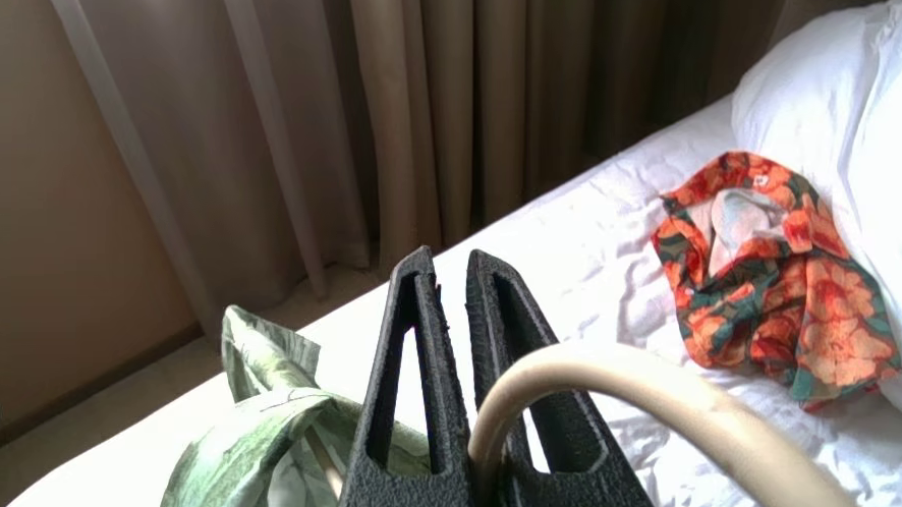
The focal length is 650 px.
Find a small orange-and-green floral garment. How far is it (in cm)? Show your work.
Location: (770, 274)
Opposite edges: (685, 340), (844, 242)
Apparent size = √((844 - 685)² + (340 - 242)²) = 187 px
True size ≈ 25.4 cm
Distance from the camera = focal length · true size / apparent size = 650 · 25.4 / 187 = 88.3 cm
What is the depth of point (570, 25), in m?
1.805
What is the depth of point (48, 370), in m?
1.756
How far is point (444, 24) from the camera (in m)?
1.606
